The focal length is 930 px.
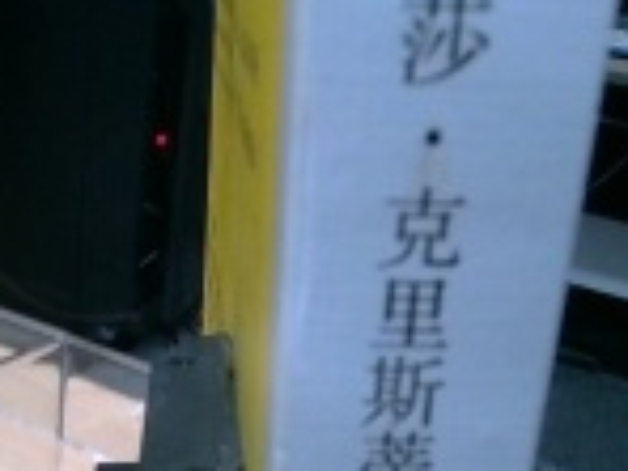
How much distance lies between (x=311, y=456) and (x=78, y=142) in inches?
63.50

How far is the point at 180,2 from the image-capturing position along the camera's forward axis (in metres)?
1.65

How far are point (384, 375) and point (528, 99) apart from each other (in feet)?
0.06

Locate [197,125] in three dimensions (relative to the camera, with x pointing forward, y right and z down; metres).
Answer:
(1.692, -0.215, -0.196)

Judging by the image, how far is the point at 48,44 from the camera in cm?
153.8

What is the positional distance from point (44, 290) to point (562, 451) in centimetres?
104.0

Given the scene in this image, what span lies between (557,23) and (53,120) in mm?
1610

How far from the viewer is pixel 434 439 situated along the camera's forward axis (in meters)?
0.06

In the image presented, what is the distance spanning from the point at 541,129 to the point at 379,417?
0.02 m

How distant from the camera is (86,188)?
1.64m

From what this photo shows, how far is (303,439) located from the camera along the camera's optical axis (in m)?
0.06

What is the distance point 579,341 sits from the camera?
215.4cm

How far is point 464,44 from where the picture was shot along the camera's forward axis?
0.05 m

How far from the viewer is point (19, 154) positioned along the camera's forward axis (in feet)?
5.19

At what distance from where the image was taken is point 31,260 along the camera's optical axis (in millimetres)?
1656

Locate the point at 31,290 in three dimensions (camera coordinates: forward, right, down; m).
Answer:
(1.675, -0.526, 0.102)

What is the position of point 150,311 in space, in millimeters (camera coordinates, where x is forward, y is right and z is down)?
(1806, -326, 153)
